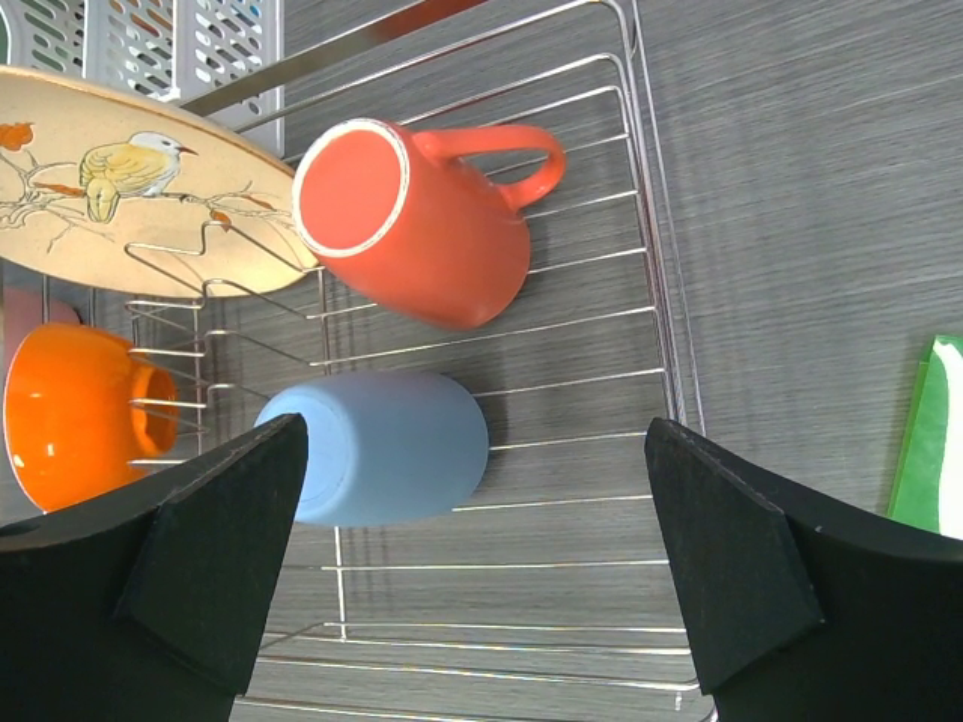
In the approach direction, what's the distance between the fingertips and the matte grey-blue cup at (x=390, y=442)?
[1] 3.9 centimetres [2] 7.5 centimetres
1

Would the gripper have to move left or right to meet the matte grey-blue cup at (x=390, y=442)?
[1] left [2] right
1

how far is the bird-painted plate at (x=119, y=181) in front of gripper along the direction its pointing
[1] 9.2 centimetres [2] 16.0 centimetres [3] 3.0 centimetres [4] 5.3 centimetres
2

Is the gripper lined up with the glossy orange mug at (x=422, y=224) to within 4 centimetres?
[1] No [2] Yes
2

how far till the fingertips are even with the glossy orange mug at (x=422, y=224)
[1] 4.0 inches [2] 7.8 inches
1

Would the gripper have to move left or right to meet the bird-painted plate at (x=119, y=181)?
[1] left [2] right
1

